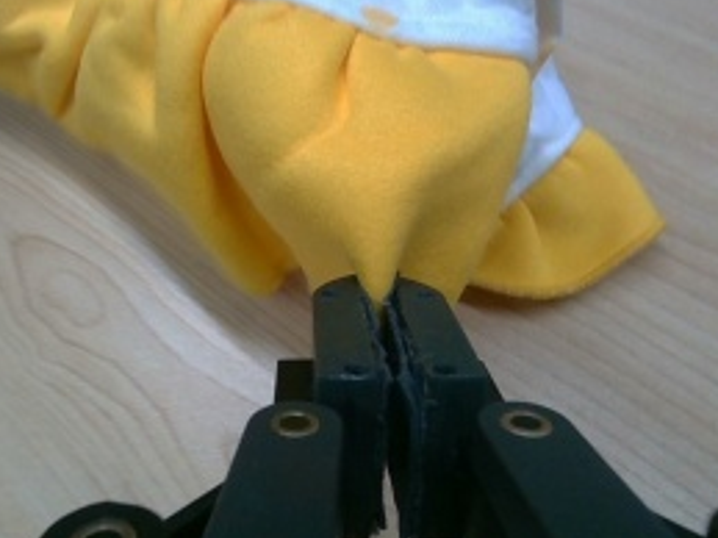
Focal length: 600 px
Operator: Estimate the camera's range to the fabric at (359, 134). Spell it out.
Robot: Ten centimetres.
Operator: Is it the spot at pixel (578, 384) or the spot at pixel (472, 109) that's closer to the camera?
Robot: The spot at pixel (472, 109).
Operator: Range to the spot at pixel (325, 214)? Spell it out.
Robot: Eleven centimetres.
